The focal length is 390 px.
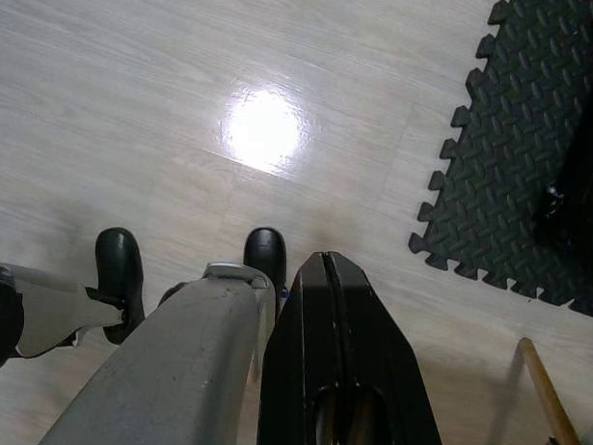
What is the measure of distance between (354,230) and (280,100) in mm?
254

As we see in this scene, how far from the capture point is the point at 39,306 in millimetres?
387

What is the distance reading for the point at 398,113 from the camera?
660 millimetres

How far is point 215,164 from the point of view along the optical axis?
66.2cm

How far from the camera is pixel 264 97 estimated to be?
0.65 metres

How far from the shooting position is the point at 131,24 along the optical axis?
638 mm

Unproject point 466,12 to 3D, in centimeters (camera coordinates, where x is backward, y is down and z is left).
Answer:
(-64.2, -35.0, -28.2)

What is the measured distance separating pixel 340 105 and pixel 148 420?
597 mm

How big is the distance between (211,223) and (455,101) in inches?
18.29

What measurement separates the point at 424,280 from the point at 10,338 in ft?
1.94

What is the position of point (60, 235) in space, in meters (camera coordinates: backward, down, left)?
(-0.662, 0.021, 0.403)

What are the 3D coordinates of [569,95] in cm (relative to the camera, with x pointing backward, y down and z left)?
(-65.8, -21.6, -46.2)

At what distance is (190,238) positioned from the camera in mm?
672

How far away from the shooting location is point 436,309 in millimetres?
697

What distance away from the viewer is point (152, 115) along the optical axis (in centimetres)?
65.1

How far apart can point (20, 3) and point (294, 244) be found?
0.60 metres

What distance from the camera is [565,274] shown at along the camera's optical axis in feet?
2.27

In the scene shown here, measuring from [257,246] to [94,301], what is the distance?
0.832ft
